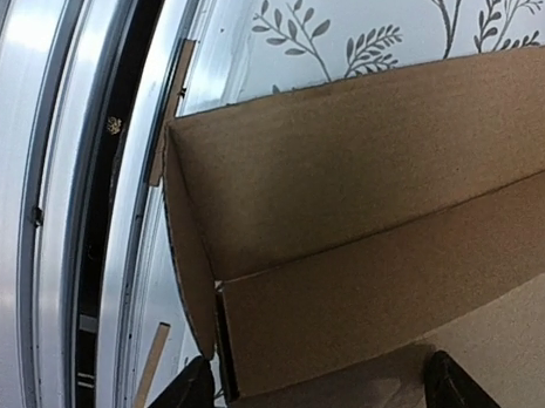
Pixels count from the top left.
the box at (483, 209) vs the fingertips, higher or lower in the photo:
higher
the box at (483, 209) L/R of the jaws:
right
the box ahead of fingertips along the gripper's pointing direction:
5.7 centimeters
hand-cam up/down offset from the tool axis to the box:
up 1.5 centimeters
